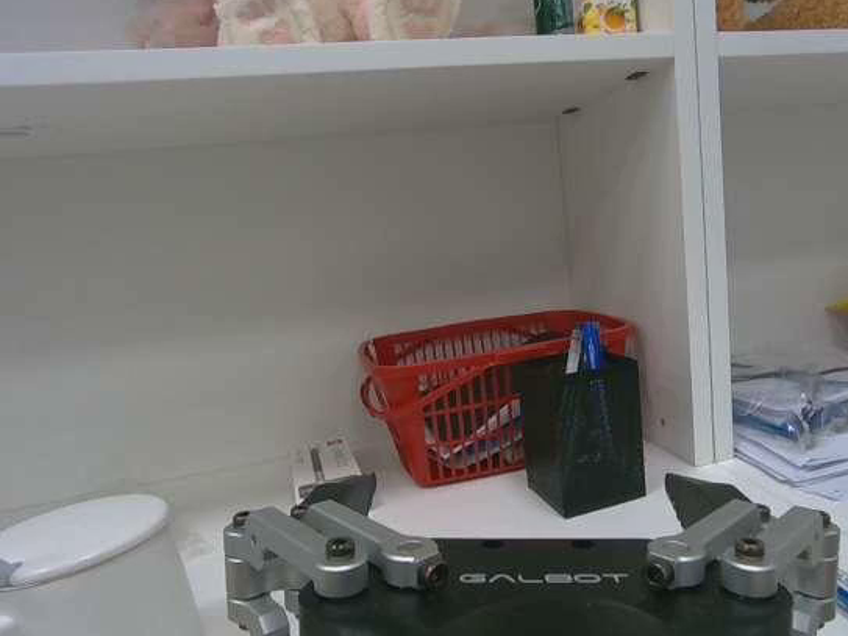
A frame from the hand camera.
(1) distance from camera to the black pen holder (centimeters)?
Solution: 44.9 centimeters
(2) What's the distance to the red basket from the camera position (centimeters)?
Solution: 50.0 centimeters
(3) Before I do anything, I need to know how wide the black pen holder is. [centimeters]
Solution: 9.2 centimeters
